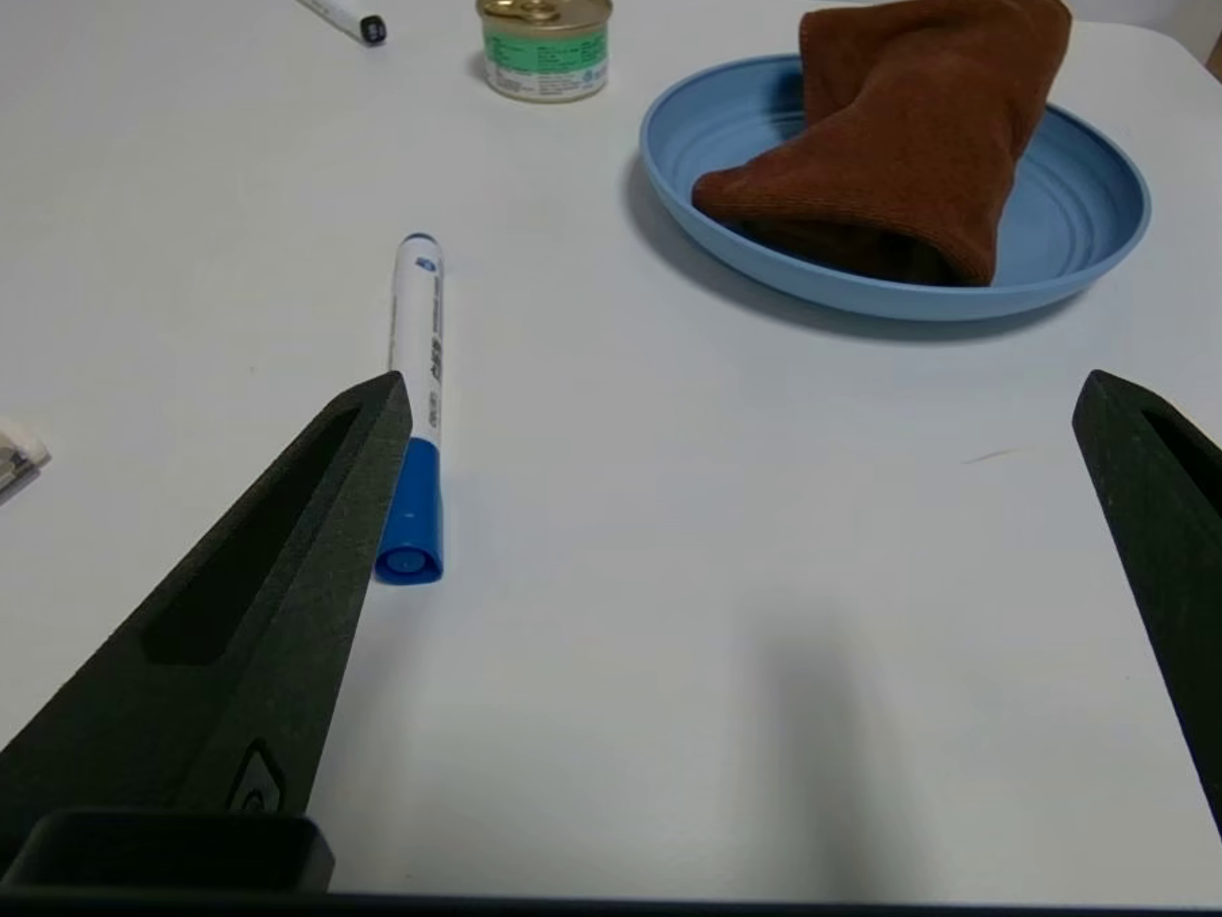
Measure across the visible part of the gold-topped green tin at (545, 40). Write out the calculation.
Actual size ~ 6.0 cm
Edges: (483, 40), (607, 40)
Size in pixels = 607 - 483 = 124 px
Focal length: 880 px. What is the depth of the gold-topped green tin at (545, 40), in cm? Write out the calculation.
Distance from the camera = focal length * actual size / size in pixels = 880 * 6.0 / 124 = 42.6 cm
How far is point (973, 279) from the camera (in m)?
0.300
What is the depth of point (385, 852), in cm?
17.7
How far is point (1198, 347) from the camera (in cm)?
31.7
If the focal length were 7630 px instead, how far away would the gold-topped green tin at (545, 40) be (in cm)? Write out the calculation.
Distance from the camera = focal length * actual size / size in pixels = 7630 * 6.0 / 124 = 369.2 cm
